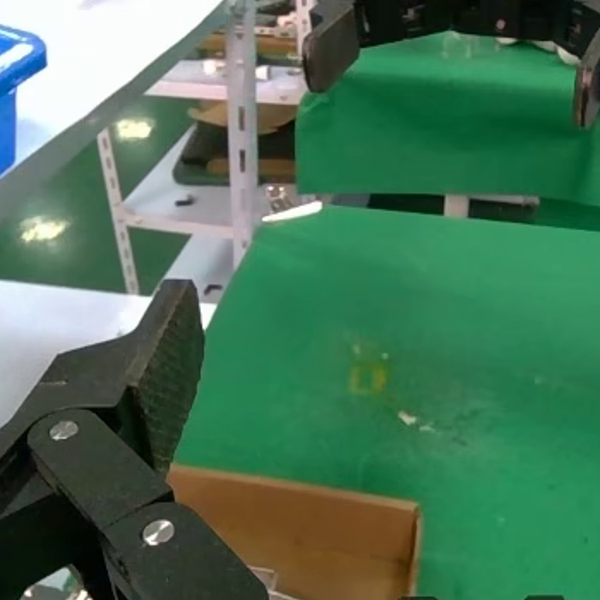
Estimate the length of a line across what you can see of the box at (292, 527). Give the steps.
Actual size ≈ 7.0 cm
Opposite edges: (282, 591), (299, 484)
Apparent size = sqrt((299 - 282)^2 + (591 - 484)^2) = 108 px
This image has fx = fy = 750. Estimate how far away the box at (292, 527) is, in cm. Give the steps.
Depth = focal length * actual size / apparent size = 750 * 7.0 / 108 = 48.6 cm
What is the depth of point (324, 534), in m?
0.510
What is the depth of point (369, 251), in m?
0.820
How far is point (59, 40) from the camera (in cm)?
51.7
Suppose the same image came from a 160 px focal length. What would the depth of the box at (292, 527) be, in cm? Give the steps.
Depth = focal length * actual size / apparent size = 160 * 7.0 / 108 = 10.4 cm
